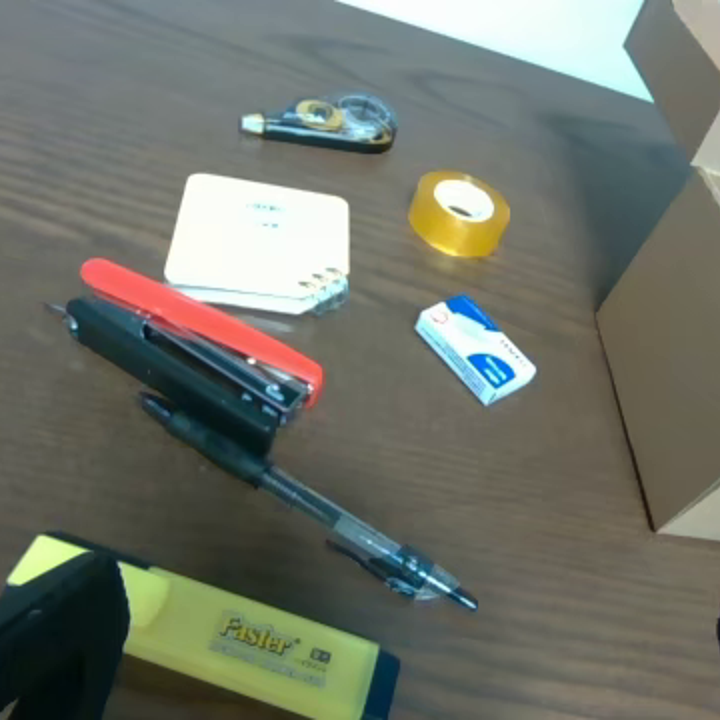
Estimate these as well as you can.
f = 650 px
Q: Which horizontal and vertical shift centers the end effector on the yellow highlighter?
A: Along its own axes, the gripper should go toward the yellow highlighter by 0.055 metres to the left and 0.085 metres down.
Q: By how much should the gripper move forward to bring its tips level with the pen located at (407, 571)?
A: In the gripper's forward direction, the gap from the tips to the pen located at (407, 571) measures 0.101 metres.
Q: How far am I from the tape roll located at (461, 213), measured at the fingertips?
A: Straight-line range from the fingertips to the tape roll located at (461, 213): 0.288 metres.
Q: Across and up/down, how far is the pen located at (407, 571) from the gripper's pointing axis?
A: The in-plane displacement from the gripper axis to the pen located at (407, 571) amounts to 0.004 metres to the left and 0.094 metres down.
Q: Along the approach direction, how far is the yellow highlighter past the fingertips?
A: Depth-wise, along the approach, the yellow highlighter lies in front of the fingers by 0.064 metres.
